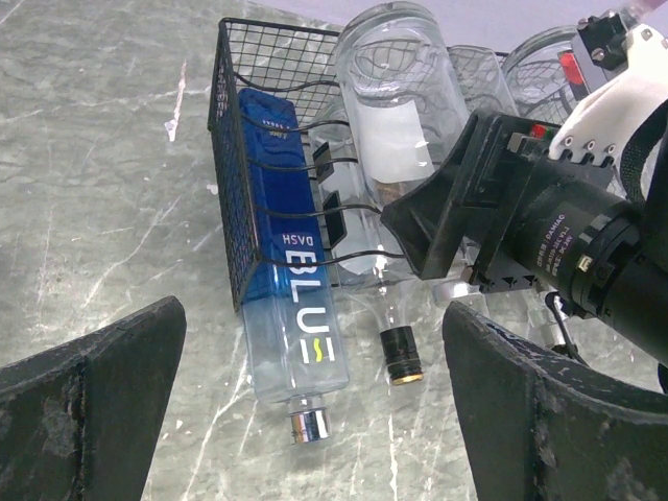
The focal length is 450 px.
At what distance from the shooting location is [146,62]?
480 mm

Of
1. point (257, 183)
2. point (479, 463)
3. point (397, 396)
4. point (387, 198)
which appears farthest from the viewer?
point (397, 396)

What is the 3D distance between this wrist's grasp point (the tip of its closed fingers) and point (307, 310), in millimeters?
209

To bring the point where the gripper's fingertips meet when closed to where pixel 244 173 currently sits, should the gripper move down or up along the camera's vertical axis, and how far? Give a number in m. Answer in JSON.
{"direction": "up", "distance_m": 0.071}

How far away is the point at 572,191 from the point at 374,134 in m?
0.178

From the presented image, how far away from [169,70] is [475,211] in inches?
15.43

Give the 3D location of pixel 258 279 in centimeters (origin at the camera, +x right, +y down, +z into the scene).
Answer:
(-6.1, 2.3, 36.1)

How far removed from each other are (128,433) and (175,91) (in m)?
0.445

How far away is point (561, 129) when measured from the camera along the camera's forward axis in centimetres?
22.2

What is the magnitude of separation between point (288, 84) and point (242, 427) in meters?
0.380

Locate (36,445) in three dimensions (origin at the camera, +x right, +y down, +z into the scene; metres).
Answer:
(-0.048, 0.031, 0.071)

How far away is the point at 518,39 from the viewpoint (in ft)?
2.089

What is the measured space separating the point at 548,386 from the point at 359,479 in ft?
1.197

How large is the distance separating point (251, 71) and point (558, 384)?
1.691ft

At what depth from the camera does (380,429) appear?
42.1 cm

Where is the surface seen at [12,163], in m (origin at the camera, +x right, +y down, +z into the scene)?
(-0.287, -0.078, 0.396)

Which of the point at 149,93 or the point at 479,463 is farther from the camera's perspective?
the point at 149,93

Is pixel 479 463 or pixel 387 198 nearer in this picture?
pixel 479 463

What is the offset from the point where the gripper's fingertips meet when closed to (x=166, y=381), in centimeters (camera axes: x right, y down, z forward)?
(-4.2, 2.0, -1.8)

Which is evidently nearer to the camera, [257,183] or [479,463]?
[479,463]

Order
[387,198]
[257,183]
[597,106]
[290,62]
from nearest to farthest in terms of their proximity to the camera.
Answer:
[597,106] < [387,198] < [257,183] < [290,62]

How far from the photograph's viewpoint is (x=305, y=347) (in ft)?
1.123

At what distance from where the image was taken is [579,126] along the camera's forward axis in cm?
21.8

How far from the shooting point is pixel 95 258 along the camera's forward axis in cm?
39.1

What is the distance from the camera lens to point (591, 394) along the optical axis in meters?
0.076

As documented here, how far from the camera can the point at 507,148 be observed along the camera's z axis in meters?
0.227

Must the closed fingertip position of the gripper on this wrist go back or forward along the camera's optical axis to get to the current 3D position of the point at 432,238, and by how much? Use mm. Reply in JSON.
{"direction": "forward", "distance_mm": 108}
